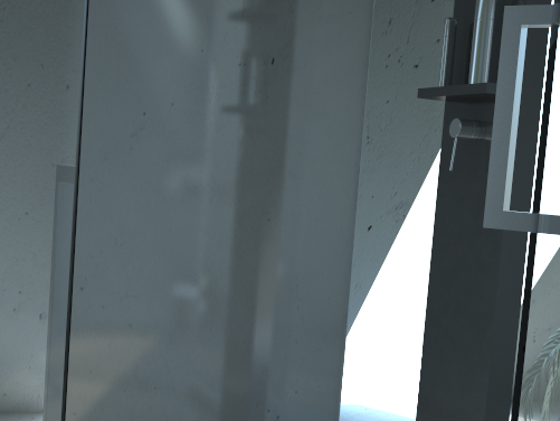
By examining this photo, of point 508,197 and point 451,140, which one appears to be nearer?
point 508,197

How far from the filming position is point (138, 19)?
7.79 ft

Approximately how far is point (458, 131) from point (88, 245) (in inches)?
36.2

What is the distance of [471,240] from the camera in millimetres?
2038

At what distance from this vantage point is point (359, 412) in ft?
8.37

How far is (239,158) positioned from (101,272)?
449mm

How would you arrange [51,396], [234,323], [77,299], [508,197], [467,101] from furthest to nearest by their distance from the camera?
1. [234,323]
2. [77,299]
3. [467,101]
4. [51,396]
5. [508,197]

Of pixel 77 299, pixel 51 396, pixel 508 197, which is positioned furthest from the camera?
pixel 77 299

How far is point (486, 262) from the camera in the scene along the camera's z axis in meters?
1.98

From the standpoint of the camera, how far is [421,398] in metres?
2.17

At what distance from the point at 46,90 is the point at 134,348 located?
1.22m

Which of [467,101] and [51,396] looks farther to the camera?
[467,101]

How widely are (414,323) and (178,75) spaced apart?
821mm

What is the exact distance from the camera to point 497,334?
1.95 metres

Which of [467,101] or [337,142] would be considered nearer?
[467,101]

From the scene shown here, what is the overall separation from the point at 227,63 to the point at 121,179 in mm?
392

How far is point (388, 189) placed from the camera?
8.15 ft

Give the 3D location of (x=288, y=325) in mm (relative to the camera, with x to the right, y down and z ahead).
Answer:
(23, 300, 2585)

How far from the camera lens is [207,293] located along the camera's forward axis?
8.16 ft

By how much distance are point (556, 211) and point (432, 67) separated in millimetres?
1689

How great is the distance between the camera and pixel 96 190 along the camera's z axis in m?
2.36

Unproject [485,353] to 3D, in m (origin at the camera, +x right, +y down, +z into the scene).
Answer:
(0.41, 0.28, 1.97)

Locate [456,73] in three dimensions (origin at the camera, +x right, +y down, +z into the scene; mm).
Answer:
(373, -289, 2128)
